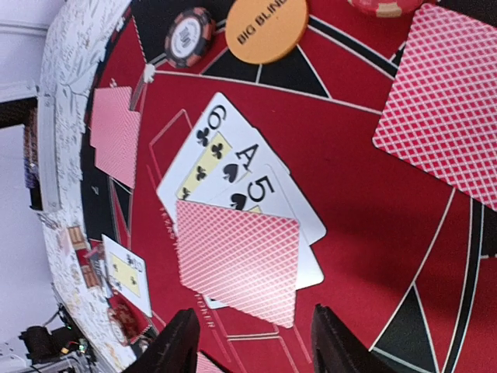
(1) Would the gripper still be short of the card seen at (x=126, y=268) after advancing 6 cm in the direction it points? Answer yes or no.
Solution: yes
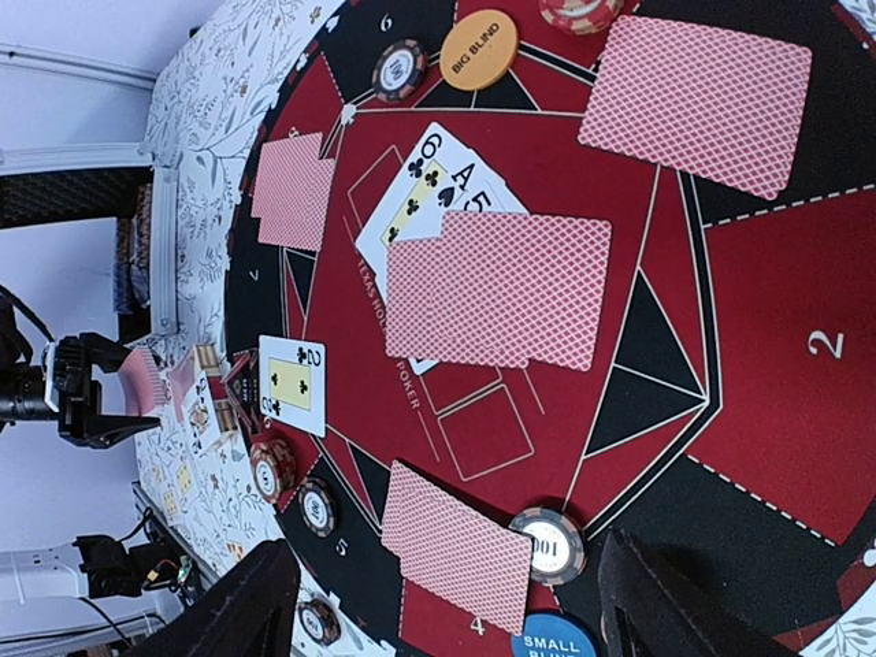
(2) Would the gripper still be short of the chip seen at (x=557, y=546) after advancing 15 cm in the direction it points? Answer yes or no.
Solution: no
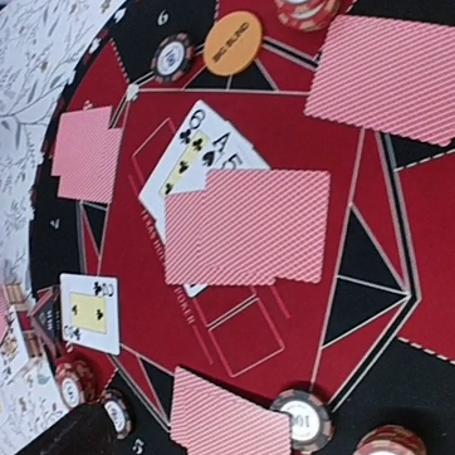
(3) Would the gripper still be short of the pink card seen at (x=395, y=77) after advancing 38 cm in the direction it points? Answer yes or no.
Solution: no
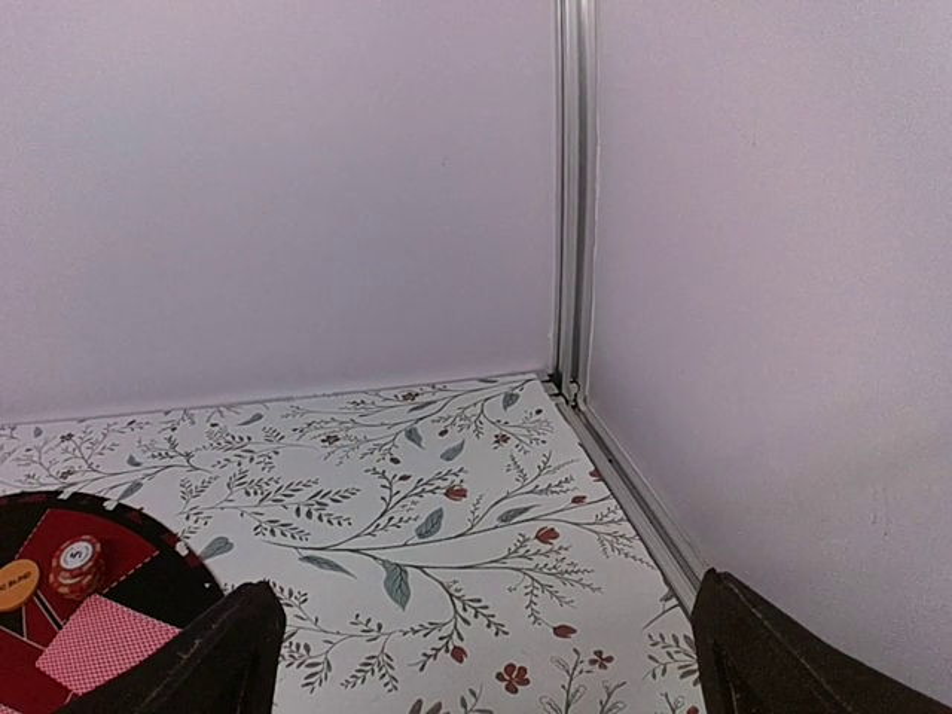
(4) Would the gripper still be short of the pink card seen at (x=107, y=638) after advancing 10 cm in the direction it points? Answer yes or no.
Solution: no
